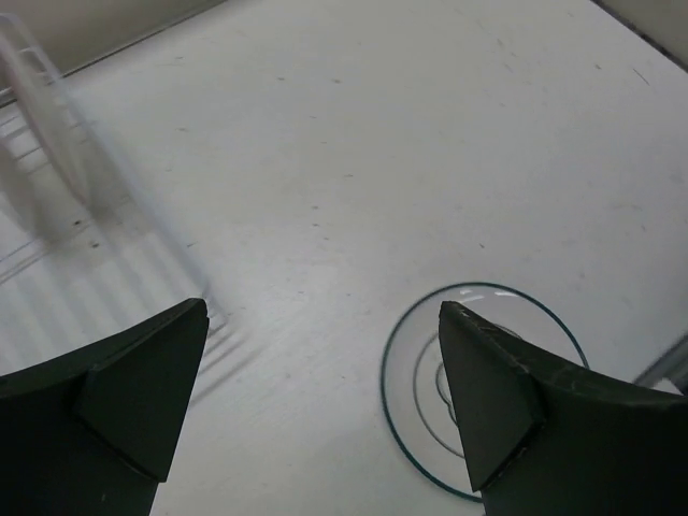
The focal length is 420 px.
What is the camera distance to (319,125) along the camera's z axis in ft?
1.714

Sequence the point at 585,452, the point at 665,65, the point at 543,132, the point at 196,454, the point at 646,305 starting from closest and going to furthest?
1. the point at 585,452
2. the point at 196,454
3. the point at 646,305
4. the point at 543,132
5. the point at 665,65

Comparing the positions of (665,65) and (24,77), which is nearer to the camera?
(24,77)

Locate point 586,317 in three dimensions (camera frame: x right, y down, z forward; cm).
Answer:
(26.1, 5.8, 43.5)

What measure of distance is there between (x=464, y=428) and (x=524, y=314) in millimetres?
349

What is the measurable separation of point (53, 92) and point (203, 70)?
0.643 ft

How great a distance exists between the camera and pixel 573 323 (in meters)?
0.433

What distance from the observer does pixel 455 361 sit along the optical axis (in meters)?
0.129

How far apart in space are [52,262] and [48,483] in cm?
46.9

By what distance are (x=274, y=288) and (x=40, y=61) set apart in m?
0.451

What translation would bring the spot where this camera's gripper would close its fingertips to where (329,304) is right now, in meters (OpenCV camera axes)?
(-0.001, 0.028, 0.292)

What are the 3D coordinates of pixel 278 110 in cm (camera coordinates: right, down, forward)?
(-7.2, -19.2, 53.1)

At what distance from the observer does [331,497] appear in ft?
1.243

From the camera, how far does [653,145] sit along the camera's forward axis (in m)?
0.509

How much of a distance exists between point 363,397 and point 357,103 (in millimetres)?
355

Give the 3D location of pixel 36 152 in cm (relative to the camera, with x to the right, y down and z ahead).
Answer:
(-36.7, -13.4, 51.0)

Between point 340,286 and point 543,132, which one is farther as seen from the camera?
point 543,132

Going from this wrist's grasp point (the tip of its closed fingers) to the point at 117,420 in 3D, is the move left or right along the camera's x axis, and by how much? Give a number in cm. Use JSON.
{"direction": "left", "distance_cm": 4.2}

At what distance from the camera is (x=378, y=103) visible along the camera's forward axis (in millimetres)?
534

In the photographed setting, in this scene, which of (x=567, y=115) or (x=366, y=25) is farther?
(x=366, y=25)

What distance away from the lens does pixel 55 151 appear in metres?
0.481

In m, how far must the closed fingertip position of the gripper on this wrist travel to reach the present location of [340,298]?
0.295

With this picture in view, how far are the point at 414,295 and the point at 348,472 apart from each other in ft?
0.602

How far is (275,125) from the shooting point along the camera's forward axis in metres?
0.523

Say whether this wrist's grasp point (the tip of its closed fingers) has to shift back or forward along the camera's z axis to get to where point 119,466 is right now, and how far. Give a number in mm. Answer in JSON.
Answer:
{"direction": "back", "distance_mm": 57}

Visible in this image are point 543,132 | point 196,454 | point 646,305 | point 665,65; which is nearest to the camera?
point 196,454

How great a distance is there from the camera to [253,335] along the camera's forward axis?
43.0 cm
